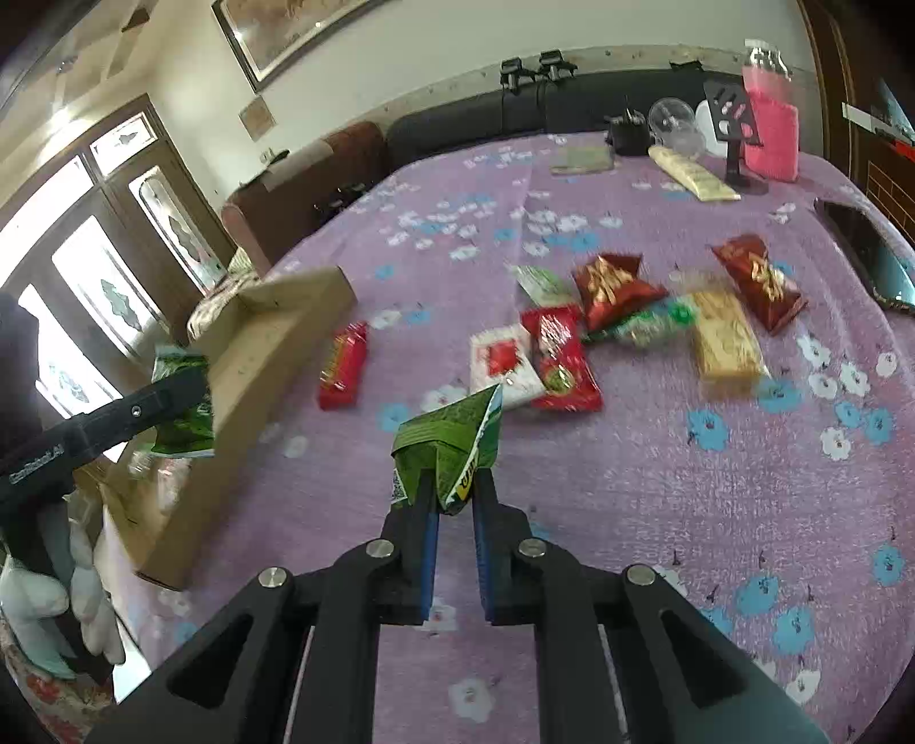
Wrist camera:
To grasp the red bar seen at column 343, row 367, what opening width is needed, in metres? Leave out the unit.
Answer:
0.028
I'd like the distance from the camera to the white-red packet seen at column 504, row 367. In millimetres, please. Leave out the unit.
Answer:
174
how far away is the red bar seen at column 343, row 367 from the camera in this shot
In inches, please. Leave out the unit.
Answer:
8.9
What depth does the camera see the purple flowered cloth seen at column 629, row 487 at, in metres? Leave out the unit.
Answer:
0.129
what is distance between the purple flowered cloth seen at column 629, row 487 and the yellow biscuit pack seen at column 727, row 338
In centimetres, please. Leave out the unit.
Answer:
9.6
